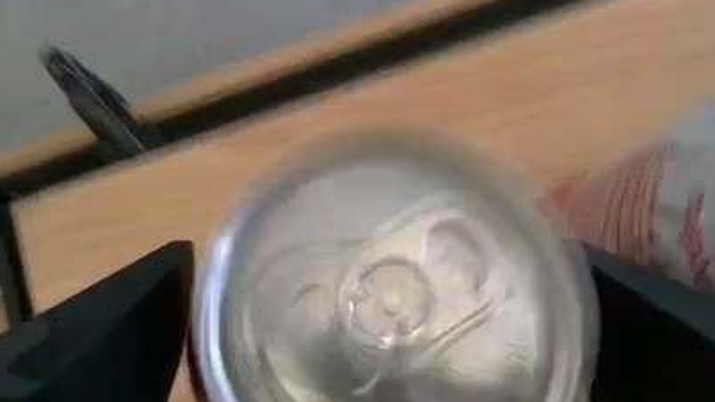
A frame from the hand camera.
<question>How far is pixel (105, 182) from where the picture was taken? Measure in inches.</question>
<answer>about 8.5 in</answer>
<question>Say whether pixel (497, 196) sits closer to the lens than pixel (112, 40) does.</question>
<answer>yes</answer>
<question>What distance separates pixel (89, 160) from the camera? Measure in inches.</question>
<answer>about 9.5 in</answer>
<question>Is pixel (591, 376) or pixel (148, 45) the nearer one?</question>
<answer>pixel (591, 376)</answer>
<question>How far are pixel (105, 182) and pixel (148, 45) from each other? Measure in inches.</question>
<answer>about 39.0 in</answer>
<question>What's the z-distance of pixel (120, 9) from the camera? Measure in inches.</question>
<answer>about 44.0 in</answer>
